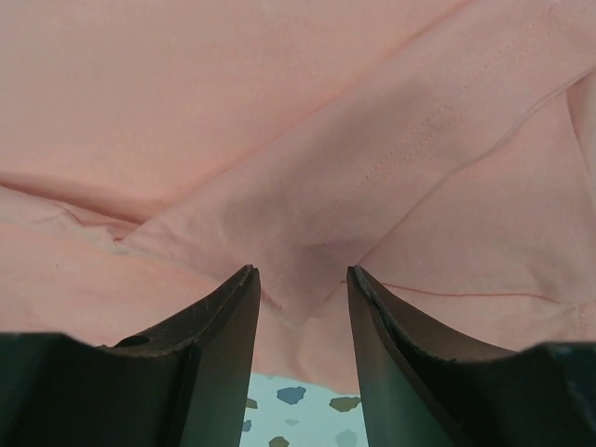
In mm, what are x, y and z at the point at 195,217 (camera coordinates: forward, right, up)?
(176, -53, 6)

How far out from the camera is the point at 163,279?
0.684 feet

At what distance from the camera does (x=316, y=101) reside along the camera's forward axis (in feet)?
0.542

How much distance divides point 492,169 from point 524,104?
0.095ft

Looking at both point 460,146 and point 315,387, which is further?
point 315,387

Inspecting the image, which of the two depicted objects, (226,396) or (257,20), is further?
(257,20)

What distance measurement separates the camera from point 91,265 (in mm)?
214

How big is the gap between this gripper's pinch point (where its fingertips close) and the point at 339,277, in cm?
4.2

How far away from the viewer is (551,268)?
0.553ft

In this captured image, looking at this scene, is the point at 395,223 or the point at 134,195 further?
the point at 134,195

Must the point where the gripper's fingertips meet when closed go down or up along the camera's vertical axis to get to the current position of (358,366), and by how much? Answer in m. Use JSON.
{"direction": "down", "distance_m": 0.028}

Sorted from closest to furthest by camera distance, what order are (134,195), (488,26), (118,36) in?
(488,26) < (118,36) < (134,195)

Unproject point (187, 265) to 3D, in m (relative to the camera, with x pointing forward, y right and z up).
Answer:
(0.181, -0.058, -0.018)

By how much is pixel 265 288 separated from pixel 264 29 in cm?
12.0

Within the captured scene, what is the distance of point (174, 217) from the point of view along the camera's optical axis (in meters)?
0.176

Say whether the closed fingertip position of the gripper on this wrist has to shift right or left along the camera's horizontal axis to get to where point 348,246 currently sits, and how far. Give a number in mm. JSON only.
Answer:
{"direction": "right", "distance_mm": 23}

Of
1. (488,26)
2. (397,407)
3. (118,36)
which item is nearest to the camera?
(397,407)

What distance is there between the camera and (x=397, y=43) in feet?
0.501

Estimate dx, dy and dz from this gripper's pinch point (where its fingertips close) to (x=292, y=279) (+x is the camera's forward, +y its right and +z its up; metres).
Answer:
(0.036, -0.005, -0.008)

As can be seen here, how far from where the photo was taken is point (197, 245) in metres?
0.179

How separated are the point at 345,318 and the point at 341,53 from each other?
12.9cm

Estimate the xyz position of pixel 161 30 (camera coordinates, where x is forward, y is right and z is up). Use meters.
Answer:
(0.168, -0.067, 0.092)

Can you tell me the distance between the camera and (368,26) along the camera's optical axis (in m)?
0.153

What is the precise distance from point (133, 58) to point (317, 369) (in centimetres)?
18.8

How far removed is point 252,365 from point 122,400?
0.584 feet

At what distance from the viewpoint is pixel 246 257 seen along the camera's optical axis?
0.595 ft
